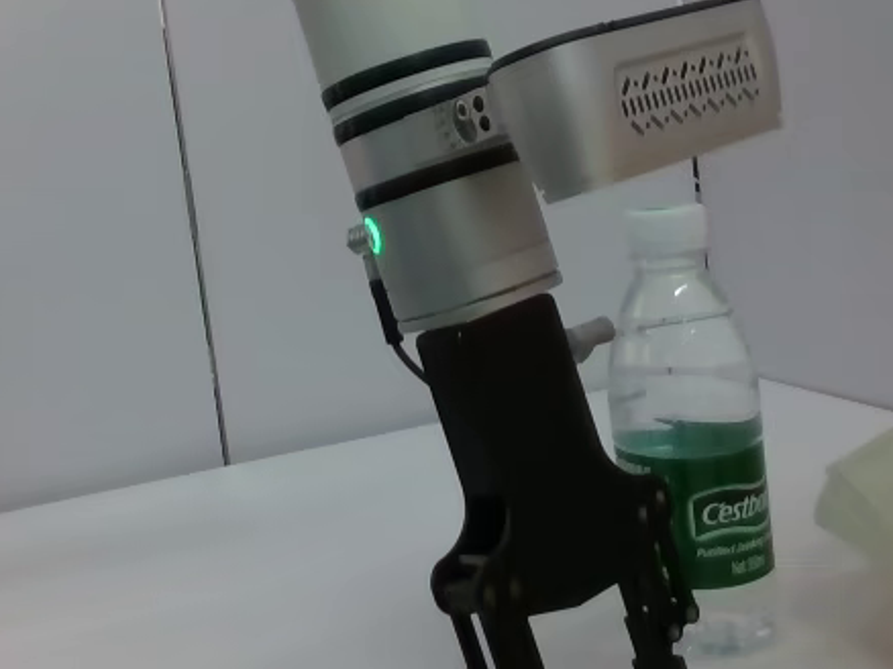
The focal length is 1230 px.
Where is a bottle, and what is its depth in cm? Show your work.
Position in the image: (690, 433)
Edge pixels: (665, 210), (710, 654)
Size in pixels = sqrt((710 - 665)**2 + (654 - 210)**2) = 446 px
Physical size ~ 17.5 cm
Distance = focal length * physical size / size in pixels = 1230 * 17.5 / 446 = 48.3 cm
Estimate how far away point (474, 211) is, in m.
0.387
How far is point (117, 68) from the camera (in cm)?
85.1
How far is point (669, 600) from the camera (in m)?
0.400
